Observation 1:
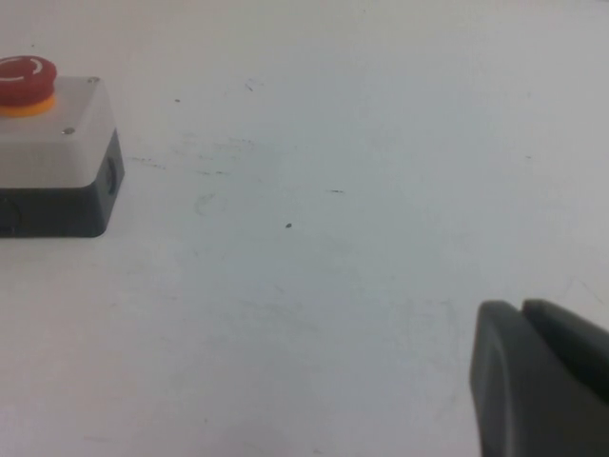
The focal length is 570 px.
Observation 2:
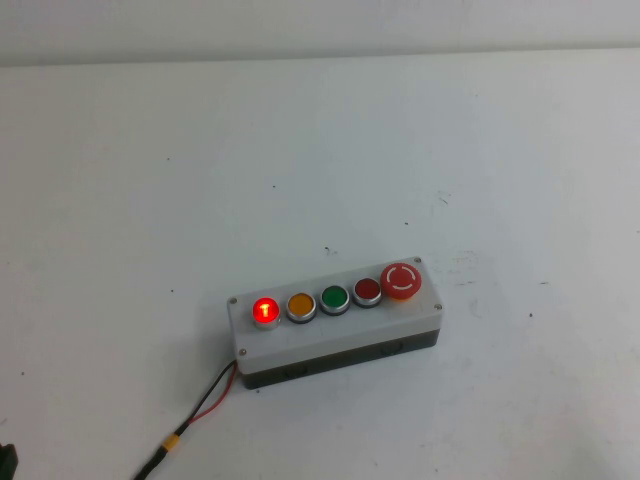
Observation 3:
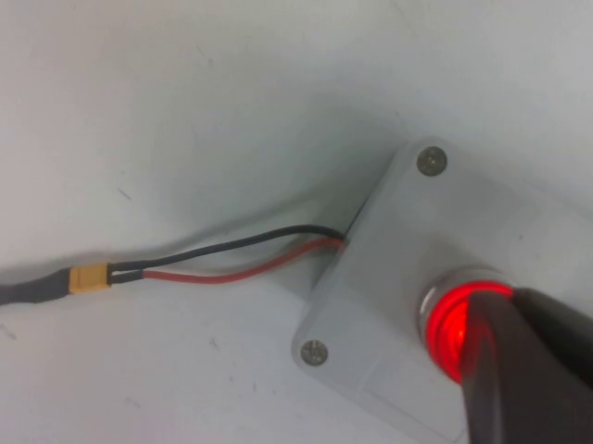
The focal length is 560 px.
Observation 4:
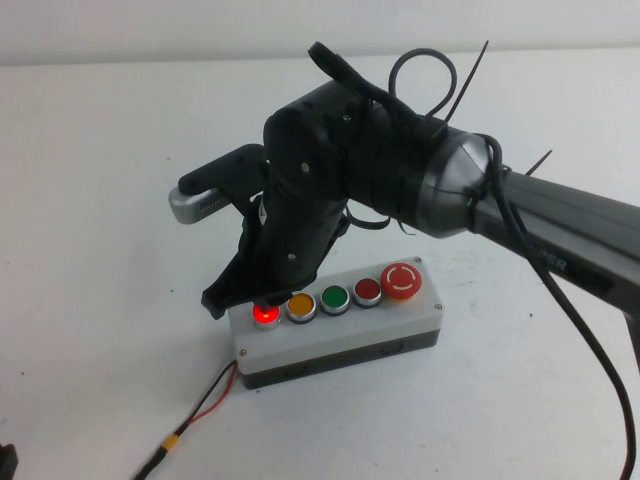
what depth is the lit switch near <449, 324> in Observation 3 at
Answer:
5 inches.
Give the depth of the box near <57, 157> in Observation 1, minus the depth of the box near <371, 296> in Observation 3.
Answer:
6 inches.
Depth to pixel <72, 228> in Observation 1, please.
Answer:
13 inches.
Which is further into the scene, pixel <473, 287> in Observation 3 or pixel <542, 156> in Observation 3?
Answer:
Pixel <542, 156> in Observation 3.
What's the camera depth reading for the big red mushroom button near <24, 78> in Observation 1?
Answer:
12 inches.
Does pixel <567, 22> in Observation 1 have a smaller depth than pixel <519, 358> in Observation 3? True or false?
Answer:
False.
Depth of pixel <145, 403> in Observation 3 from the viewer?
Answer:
9 inches.
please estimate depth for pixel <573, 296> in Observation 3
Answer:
5 inches.
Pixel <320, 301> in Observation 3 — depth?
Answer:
6 inches.
